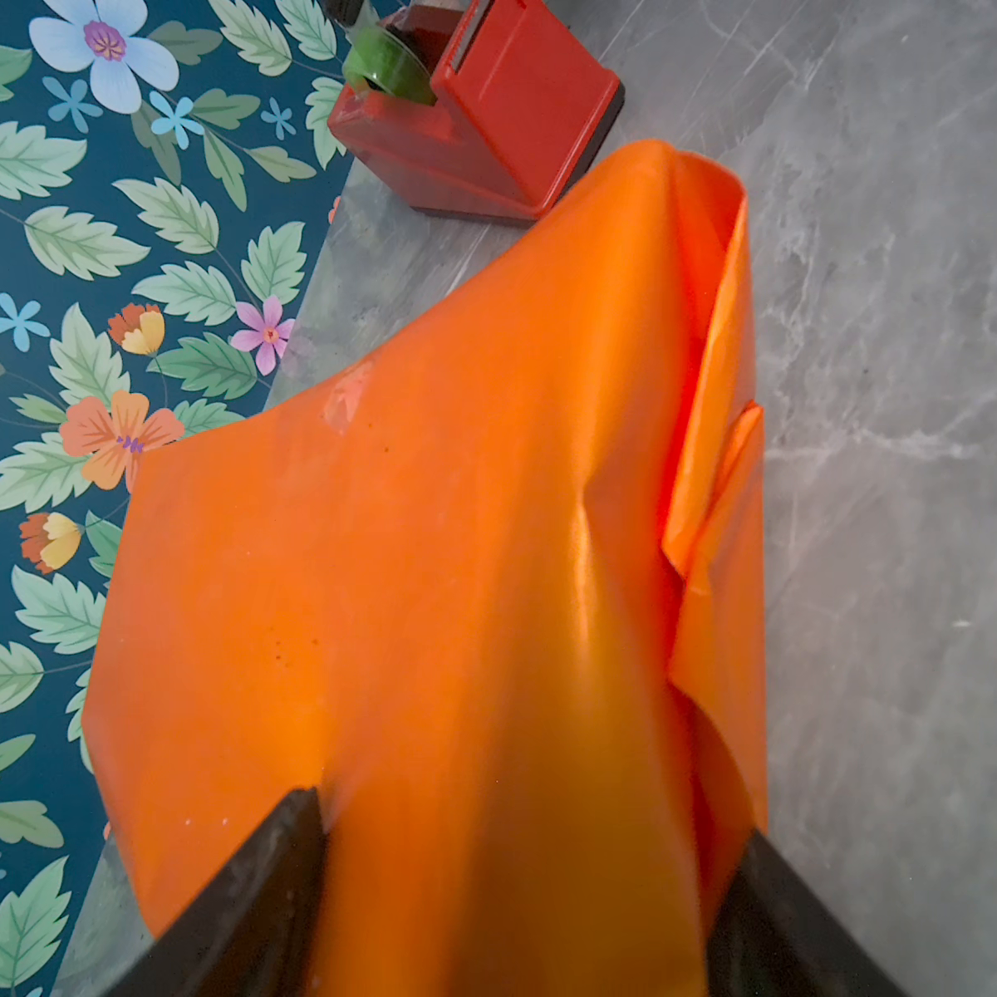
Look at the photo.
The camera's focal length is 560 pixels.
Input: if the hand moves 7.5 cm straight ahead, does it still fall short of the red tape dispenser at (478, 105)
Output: Yes.
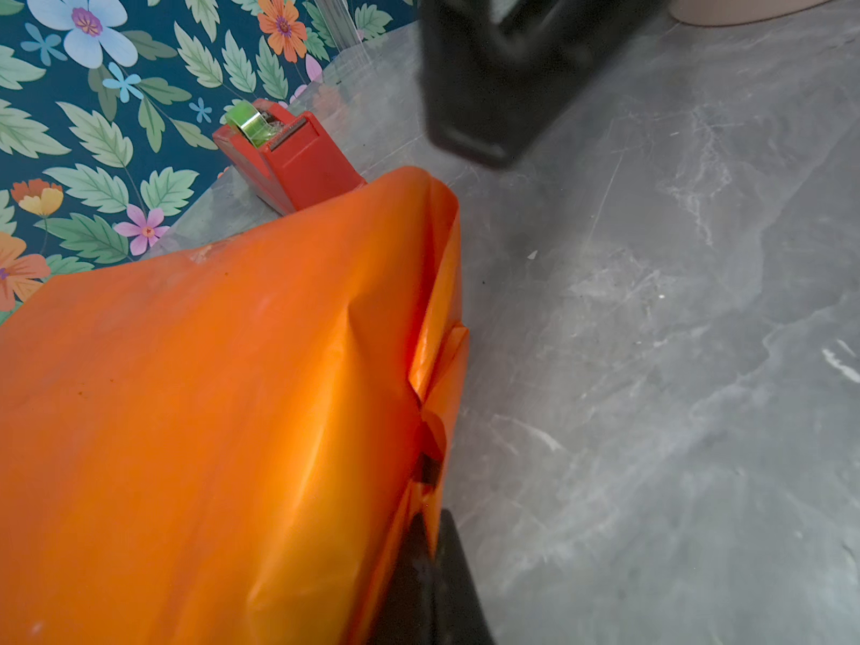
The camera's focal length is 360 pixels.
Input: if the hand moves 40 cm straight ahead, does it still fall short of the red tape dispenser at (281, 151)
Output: No.
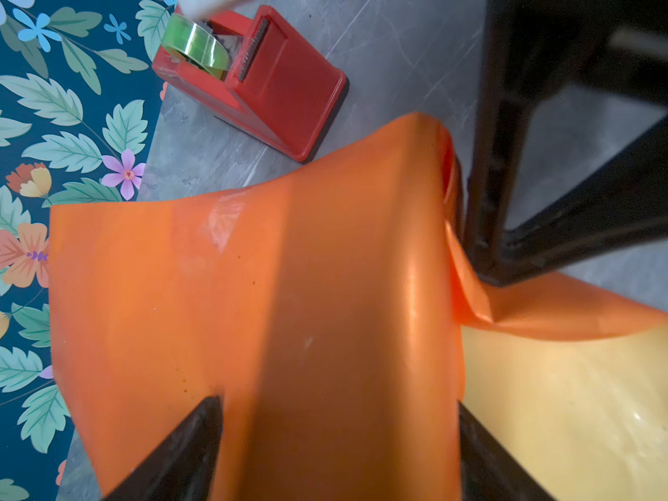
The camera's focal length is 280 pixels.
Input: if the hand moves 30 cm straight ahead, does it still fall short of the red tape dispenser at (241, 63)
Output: No.
